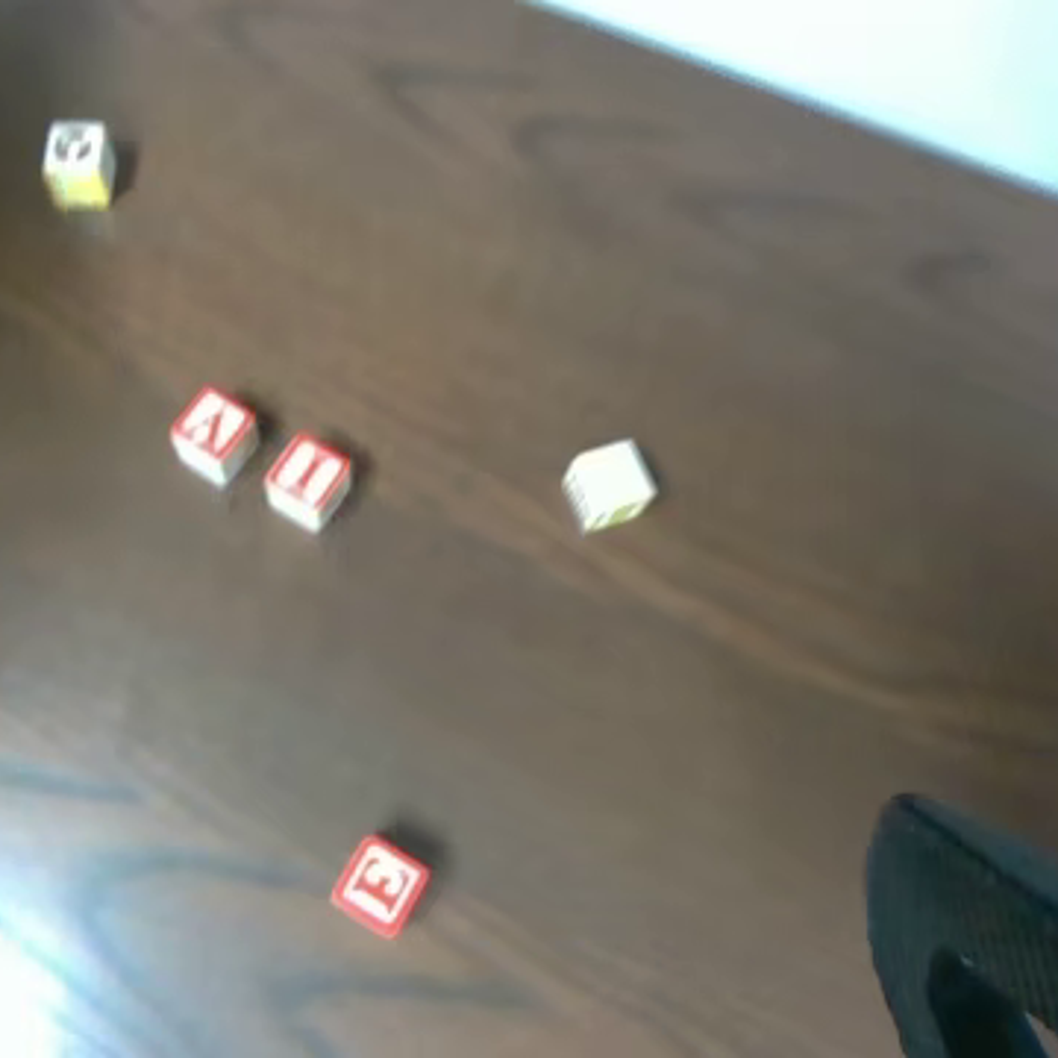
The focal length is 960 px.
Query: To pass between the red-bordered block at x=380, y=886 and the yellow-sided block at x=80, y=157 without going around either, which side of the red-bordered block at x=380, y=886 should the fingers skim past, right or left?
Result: left
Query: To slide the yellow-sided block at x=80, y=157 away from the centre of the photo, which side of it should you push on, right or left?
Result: right
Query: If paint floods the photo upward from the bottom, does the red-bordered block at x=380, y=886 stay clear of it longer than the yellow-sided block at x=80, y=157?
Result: no
